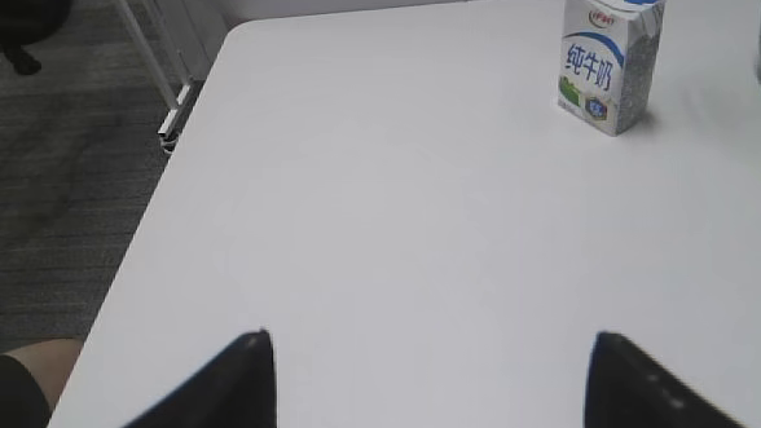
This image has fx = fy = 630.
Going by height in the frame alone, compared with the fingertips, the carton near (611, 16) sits higher.
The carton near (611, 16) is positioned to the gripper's right.
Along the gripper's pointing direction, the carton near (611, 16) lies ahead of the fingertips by 0.342 m.
